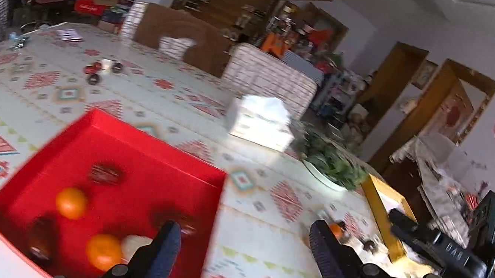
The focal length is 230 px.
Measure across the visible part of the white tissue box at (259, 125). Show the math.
True span ≈ 11.6 cm
Edge pixels: (253, 143), (271, 96)
Span in pixels = √((271 − 253)² + (143 − 96)²) = 50 px
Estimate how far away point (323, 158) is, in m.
0.54
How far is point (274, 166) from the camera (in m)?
0.48
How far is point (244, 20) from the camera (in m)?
3.03
